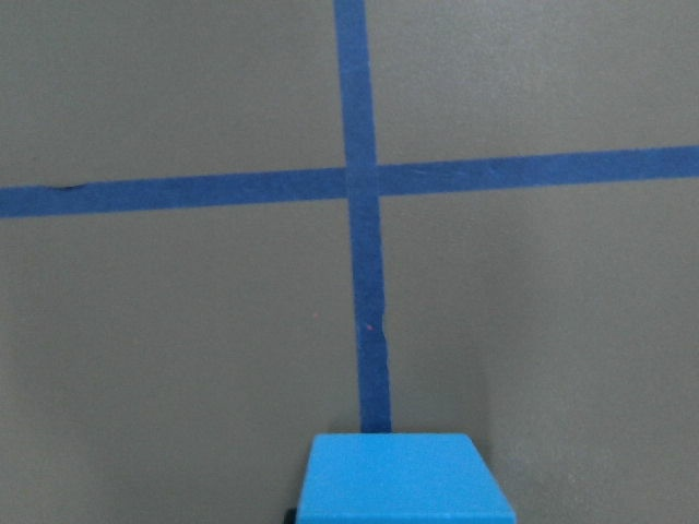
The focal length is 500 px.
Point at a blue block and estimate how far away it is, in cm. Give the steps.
Location: (387, 477)
Opposite edges: (306, 478), (493, 478)
Span in the image = 493 − 306 = 187 px
Physical span ≈ 4.6 cm
Distance = focal length × physical span ÷ span in the image = 500 × 4.6 ÷ 187 = 12.3 cm
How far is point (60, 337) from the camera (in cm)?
16.6
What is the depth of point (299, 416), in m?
0.164
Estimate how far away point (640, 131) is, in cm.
16.2
